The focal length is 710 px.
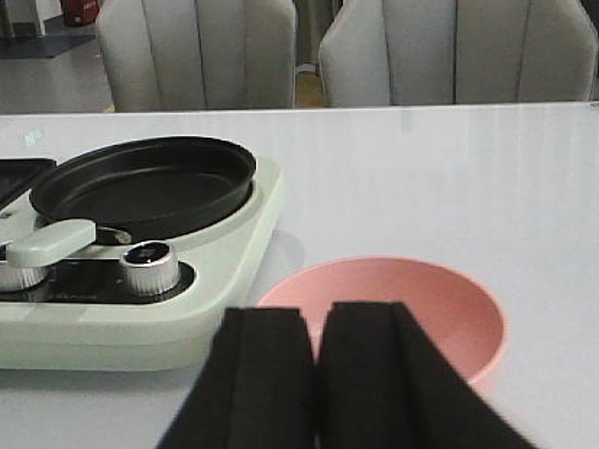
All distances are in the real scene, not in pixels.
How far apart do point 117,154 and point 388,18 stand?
0.85 meters

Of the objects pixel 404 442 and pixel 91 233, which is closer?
pixel 404 442

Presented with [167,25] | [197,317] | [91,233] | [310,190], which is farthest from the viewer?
[167,25]

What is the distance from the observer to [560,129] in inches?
30.57

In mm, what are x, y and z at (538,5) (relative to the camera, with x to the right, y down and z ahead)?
(414, -379, 1211)

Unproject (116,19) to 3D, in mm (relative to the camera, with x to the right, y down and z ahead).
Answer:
(-444, -496, 1698)

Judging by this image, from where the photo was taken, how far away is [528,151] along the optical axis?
0.73m

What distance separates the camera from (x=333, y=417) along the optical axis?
0.09 metres

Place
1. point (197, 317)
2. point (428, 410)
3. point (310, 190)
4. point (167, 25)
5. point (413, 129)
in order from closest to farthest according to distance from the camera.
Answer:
point (428, 410) → point (197, 317) → point (310, 190) → point (413, 129) → point (167, 25)

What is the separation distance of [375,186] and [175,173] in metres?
0.20

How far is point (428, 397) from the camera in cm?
8.8

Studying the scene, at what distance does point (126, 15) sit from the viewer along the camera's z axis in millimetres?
1716

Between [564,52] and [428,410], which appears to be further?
[564,52]

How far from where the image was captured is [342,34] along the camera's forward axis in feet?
4.16

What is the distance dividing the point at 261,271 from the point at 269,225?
4.3 cm

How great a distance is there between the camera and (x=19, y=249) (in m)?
0.39

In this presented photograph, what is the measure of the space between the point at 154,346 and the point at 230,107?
1505mm

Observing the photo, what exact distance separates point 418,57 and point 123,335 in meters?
1.05

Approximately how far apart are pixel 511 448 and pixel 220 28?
179.6 centimetres

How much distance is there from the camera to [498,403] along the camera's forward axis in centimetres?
39.3

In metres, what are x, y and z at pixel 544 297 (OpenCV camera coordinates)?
(0.164, 0.048, 0.484)

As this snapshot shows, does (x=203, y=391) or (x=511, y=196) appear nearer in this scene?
(x=203, y=391)

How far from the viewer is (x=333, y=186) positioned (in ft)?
2.24
